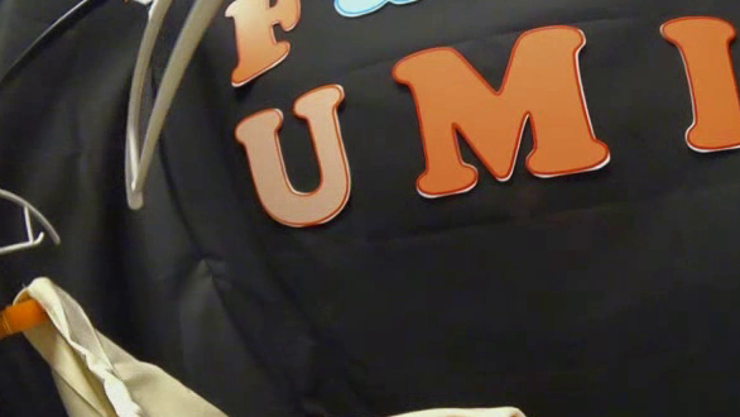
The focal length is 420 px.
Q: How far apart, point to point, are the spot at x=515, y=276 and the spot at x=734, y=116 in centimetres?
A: Roughly 60.3 cm.
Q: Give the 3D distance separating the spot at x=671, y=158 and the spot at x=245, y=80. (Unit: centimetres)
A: My estimate is 103.9 cm.
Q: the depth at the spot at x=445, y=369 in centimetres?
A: Roughly 88.2 cm.
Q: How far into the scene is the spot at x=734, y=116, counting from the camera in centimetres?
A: Close to 53.0 cm.
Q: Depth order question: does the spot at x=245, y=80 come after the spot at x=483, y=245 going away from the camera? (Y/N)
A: Y.
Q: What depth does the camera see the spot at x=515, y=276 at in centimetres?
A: Estimated at 76.8 cm.
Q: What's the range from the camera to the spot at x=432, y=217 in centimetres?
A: 83.4 cm, roughly.
